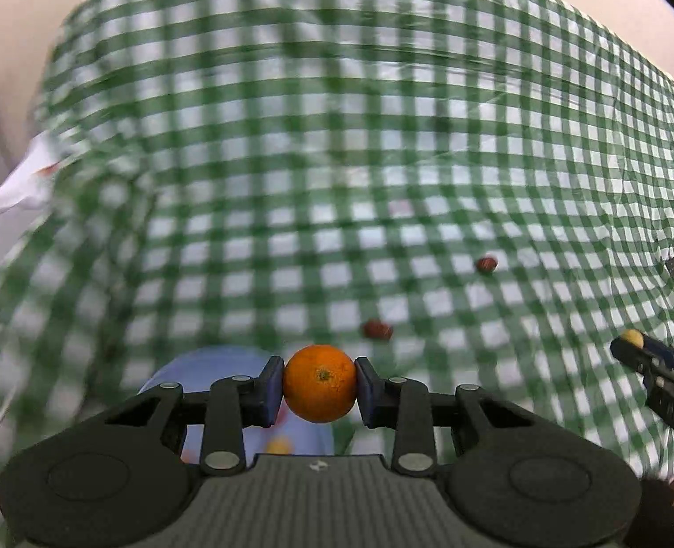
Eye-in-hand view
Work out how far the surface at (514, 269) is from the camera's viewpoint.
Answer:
438 millimetres
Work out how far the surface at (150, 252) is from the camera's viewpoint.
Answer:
412 millimetres
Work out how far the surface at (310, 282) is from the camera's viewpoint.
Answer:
403 millimetres
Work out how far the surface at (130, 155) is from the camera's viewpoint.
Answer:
378 millimetres
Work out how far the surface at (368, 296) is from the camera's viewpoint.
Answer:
398 millimetres
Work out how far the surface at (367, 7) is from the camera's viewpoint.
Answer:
370 millimetres
